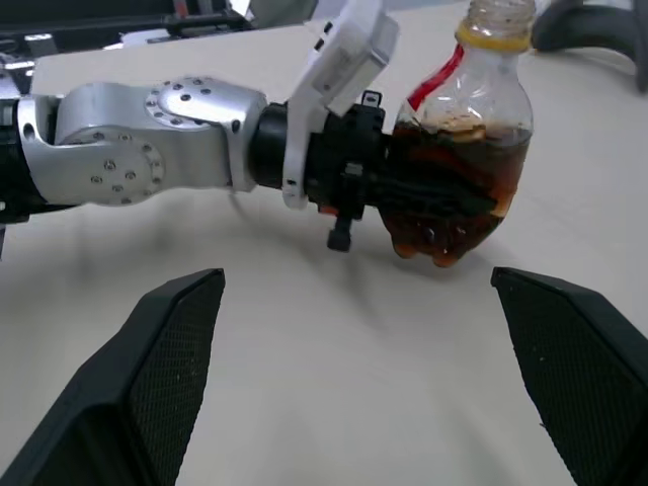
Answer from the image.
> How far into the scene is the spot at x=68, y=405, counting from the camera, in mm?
The depth of the spot at x=68, y=405 is 55 millimetres.
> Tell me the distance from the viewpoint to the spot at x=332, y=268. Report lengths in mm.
Seen from the camera, the spot at x=332, y=268 lies at a depth of 279 millimetres.
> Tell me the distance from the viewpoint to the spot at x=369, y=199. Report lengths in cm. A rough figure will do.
From where the picture was taken, the spot at x=369, y=199 is about 23 centimetres away.
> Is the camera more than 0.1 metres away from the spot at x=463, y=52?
Yes.
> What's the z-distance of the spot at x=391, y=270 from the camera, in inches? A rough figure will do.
The camera is separated from the spot at x=391, y=270 by 11 inches.
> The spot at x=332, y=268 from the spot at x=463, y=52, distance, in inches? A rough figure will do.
A straight line from the spot at x=332, y=268 to the spot at x=463, y=52 would be 6 inches long.
